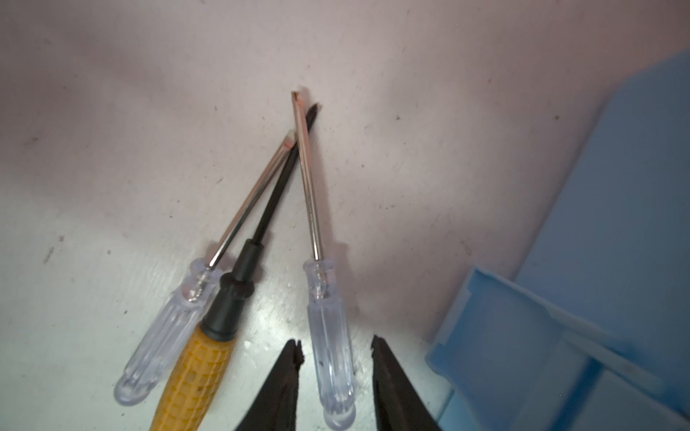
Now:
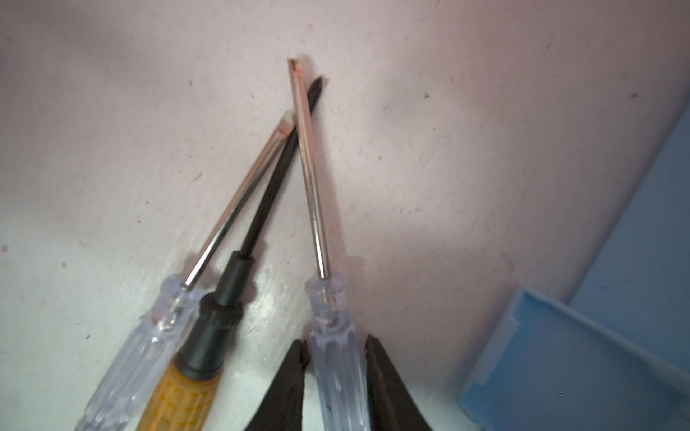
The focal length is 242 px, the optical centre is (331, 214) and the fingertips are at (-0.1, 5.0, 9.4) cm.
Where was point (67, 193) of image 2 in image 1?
[114, 194]
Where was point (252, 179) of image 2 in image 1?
[262, 183]
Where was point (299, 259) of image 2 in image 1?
[298, 246]
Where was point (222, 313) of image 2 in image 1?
[239, 287]
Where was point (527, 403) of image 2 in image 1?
[475, 353]
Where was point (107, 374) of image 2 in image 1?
[145, 337]
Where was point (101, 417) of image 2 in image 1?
[138, 375]
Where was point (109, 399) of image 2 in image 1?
[145, 360]
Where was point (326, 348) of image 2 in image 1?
[318, 314]
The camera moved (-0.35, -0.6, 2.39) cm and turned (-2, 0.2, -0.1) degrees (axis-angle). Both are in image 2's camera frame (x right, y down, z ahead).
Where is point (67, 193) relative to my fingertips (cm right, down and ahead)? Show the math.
Match in image 1: (114, 194)
Lens distortion: small
Corrected for the turn = (114, 194) rotated by (2, -0.2, 0.1) degrees = (112, 185)
Shift in x = 112 - 67 = 45 px
Pixels from centre = 112 - 331 = -219 px
Depth = (focal length * move right - pixels from centre * move ahead) / shift = (242 * (-0.35) - (-219) * 2.39) / 45 = (-84.7 - (-523.41)) / 45 = 438.71 / 45 = 9.7 cm
Right of the camera = (x - centre x) * depth / focal length = (67 - 331) * 9.7 / 242 = -10.6 cm
Down from the camera = (y - centre y) * depth / focal length = (193 - 214) * 9.7 / 242 = -0.8 cm
From the fingertips = (right, down, depth) - fingertips = (-10.6, -0.8, 9.7) - (-0.1, 5.0, 9.4) = (-10.5, -5.8, 0.3) cm
Would the fingertips close on that exact spot? no
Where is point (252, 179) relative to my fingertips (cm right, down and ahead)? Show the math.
Match in image 1: (262, 183)
Lens distortion: small
Corrected for the turn = (262, 183) rotated by (2, -0.2, 0.1) degrees = (261, 174)
Shift in x = 261 - 252 = 9 px, too small to triangulate
Depth by eye ≈ 9.0 cm
Right of the camera = (x - centre x) * depth / focal length = (252 - 331) * 9.0 / 242 = -2.9 cm
Down from the camera = (y - centre y) * depth / focal length = (179 - 214) * 9.0 / 242 = -1.3 cm
From the fingertips = (right, down, depth) - fingertips = (-2.9, -1.3, 9.0) - (-0.1, 5.0, 9.4) = (-2.8, -6.3, -0.4) cm
Would the fingertips close on that exact spot? no
